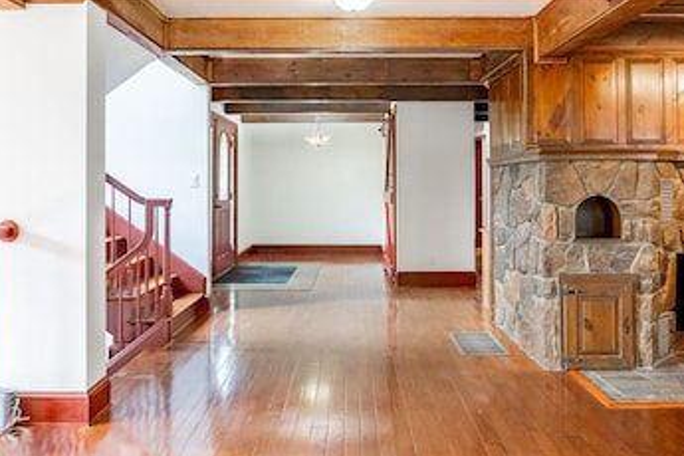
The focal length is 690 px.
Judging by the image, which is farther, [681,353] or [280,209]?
[280,209]

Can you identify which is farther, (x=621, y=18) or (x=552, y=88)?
(x=552, y=88)

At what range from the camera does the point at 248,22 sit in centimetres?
480

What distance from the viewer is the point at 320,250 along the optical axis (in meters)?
12.2

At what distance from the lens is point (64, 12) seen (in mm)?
3639

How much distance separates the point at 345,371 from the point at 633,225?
2.23m

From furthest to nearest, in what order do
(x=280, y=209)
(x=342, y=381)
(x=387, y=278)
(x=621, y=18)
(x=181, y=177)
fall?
(x=280, y=209)
(x=387, y=278)
(x=181, y=177)
(x=342, y=381)
(x=621, y=18)

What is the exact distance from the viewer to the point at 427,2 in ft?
14.1

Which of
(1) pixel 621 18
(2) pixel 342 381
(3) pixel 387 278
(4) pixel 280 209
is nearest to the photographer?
(1) pixel 621 18

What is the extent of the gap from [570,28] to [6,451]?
12.2 ft

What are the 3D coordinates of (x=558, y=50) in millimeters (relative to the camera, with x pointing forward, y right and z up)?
(4370, 1418, 1164)

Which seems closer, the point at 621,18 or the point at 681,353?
the point at 621,18

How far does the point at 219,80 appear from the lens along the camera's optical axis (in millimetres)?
6677

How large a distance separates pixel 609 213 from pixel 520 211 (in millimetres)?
659

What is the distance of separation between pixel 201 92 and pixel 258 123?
487cm

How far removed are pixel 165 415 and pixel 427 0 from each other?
2.90m

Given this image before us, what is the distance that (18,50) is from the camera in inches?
143

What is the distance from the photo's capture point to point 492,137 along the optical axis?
20.5ft

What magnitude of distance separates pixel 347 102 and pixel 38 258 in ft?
16.6

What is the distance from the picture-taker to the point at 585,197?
187 inches

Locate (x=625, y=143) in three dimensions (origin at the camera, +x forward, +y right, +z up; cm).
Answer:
(474, 200, 60)

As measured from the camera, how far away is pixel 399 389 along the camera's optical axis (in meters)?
4.35

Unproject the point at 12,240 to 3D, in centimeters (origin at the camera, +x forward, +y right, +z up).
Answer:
(369, -172, -6)
